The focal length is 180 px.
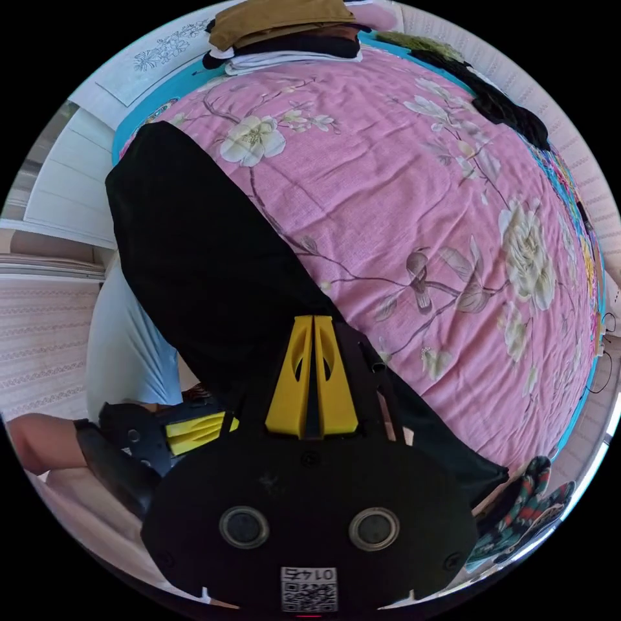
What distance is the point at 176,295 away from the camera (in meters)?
0.142

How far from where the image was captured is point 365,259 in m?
0.139

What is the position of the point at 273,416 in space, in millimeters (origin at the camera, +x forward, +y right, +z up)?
(61, -15, -37)

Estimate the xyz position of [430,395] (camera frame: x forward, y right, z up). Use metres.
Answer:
(0.141, 0.112, -0.074)

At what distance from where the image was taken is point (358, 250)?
0.139 metres

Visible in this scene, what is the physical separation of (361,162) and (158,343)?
347 mm

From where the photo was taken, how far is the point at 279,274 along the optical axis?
0.460ft

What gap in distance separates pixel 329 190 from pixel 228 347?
0.534 feet

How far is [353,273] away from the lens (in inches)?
5.53

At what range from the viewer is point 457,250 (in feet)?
0.438

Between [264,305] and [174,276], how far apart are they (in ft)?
0.319

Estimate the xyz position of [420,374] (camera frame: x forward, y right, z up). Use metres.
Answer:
(0.141, 0.096, -0.051)

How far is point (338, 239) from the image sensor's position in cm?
13.9

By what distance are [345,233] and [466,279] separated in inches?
4.90

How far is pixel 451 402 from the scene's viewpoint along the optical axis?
138 millimetres

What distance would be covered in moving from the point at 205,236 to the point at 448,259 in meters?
0.224

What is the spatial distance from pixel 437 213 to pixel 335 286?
130mm

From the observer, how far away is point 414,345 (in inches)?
5.54
